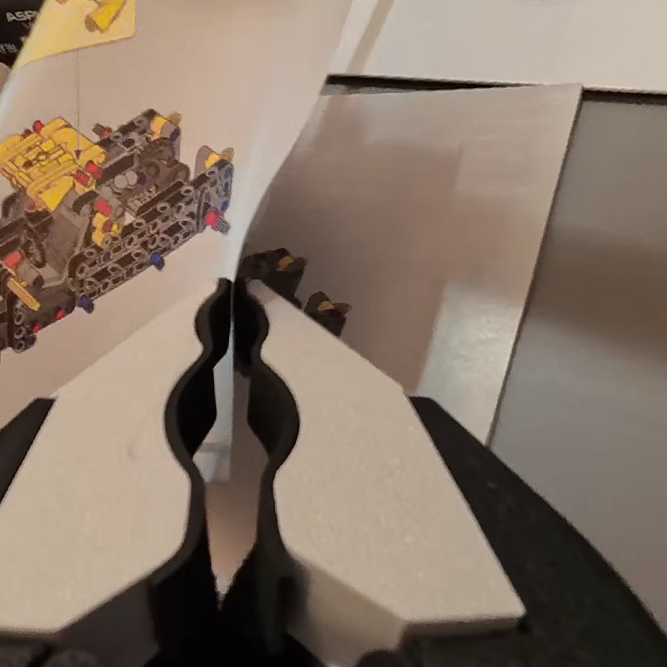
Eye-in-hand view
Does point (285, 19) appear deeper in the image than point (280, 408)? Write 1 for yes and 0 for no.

1

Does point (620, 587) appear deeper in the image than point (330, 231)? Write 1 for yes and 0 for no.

0

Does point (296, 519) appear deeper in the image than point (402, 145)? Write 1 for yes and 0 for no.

0

